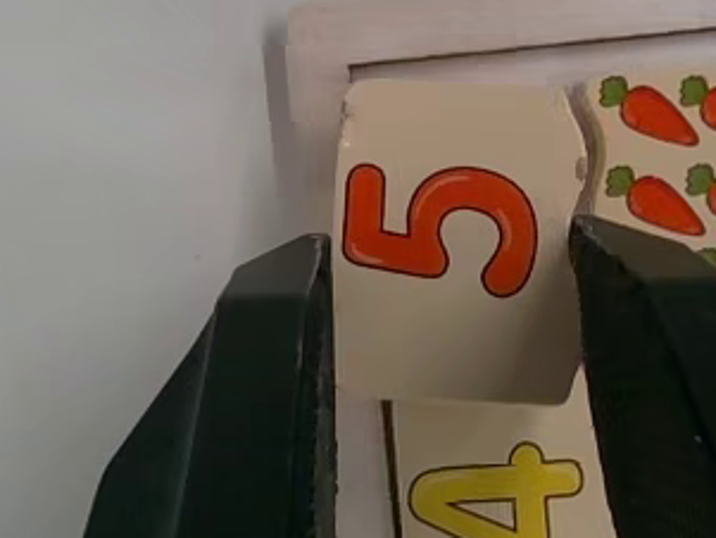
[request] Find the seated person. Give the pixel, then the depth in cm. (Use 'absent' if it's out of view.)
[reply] absent
[request] I'm wondering how far the spot at (x=317, y=184) is from the spot at (x=517, y=310). In cm, please.
[reply] 3.6 cm
[request] i need the depth for the spot at (x=407, y=332)
In cm, please.
[reply] 9.9 cm
